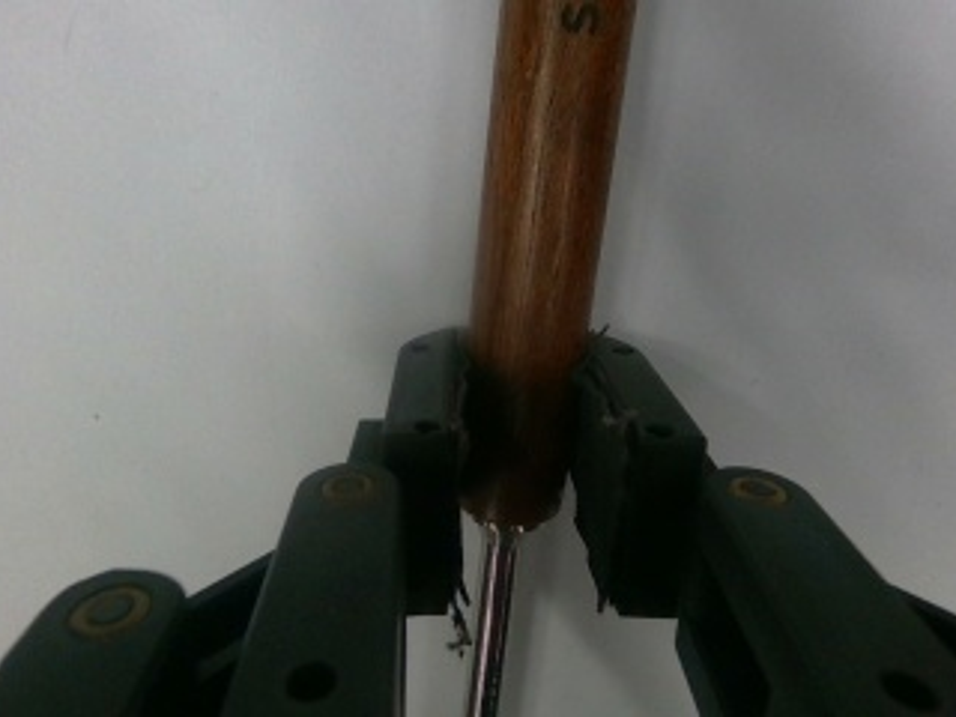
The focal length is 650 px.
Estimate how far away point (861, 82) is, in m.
0.10
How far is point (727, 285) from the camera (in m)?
0.10
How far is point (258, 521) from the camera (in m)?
0.12
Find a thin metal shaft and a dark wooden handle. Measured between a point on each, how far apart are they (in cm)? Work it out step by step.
Thin metal shaft: pixel (491, 628), depth ~ 9.3 cm
Dark wooden handle: pixel (548, 225), depth ~ 7.9 cm
Difference across the image ~ 5.5 cm
Depth difference = 9.3 - 7.9 = 1.4 cm
Straight-line distance = sqrt(difference across the image**2 + depth difference**2) = sqrt(5.5**2 + 1.4**2) = 5.7 cm
